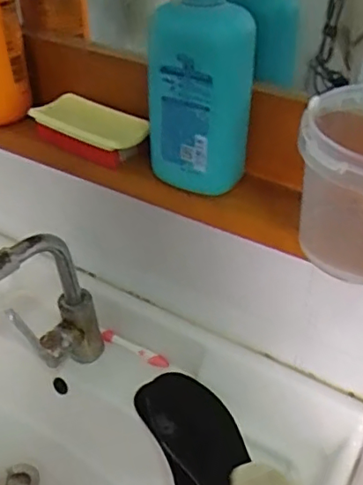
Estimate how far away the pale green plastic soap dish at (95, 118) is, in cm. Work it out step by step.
Edge pixels: (34, 107), (138, 144)
Real size ≈ 12.4 cm
Size in pixels = √((138 − 34)² + (144 − 107)²) = 110 px
Focal length ≈ 550 px
Depth = focal length × real size / size in pixels = 550 × 12.4 / 110 = 62.0 cm
